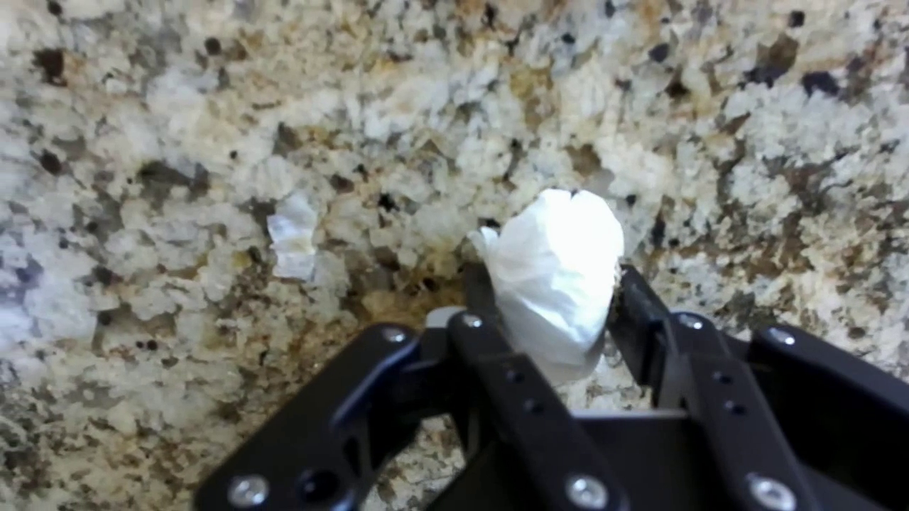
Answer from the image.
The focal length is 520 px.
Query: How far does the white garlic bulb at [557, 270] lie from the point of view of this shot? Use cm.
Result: ~13.1 centimeters
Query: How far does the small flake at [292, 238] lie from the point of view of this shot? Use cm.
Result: ~16.7 centimeters
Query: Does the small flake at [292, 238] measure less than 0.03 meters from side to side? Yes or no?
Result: yes
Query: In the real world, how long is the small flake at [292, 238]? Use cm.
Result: ~2.8 centimeters
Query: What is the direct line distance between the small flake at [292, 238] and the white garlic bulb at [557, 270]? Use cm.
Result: ~8.6 centimeters
